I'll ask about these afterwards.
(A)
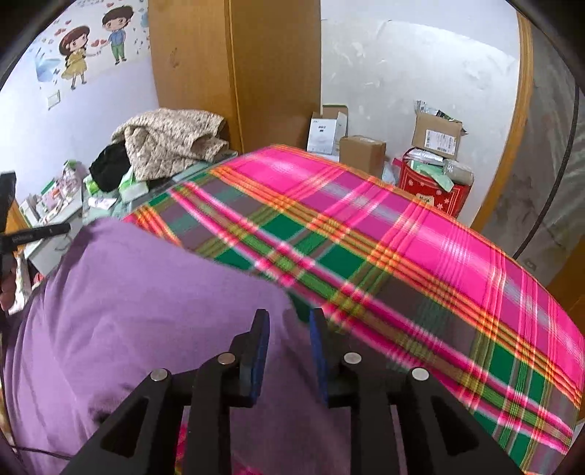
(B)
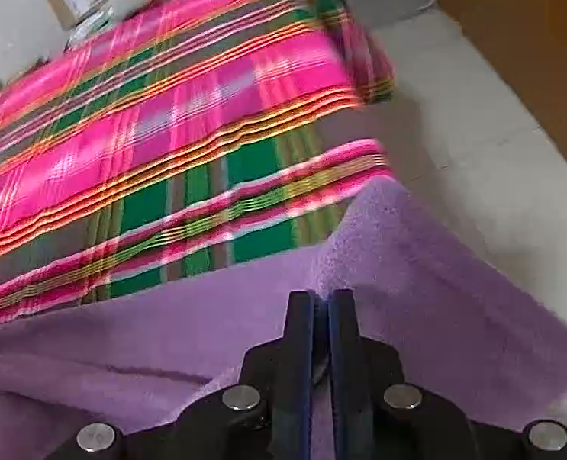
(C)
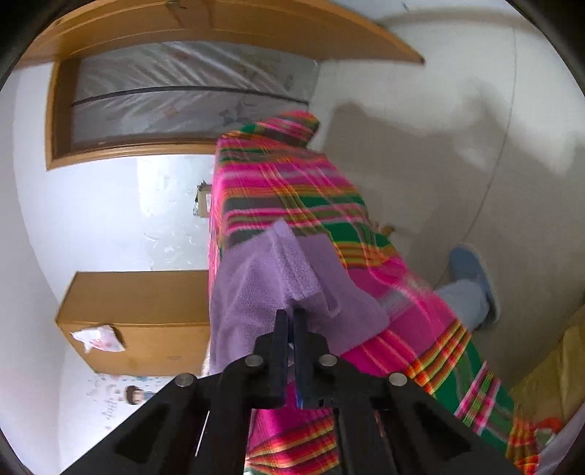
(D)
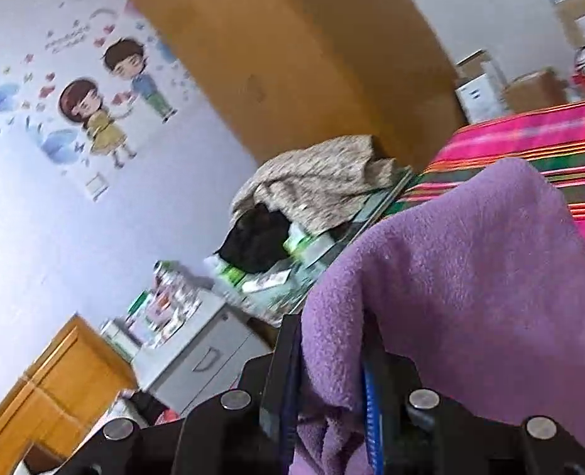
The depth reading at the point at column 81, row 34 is 141.1 centimetres.
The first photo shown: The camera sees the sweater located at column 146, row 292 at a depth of 17.7 centimetres.
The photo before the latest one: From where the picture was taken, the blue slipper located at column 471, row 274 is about 49.8 centimetres away.
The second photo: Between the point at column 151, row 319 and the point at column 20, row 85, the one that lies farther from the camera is the point at column 20, row 85.
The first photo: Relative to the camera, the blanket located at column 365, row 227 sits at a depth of 24.8 centimetres.
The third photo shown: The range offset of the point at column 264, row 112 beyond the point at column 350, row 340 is 129.7 centimetres.
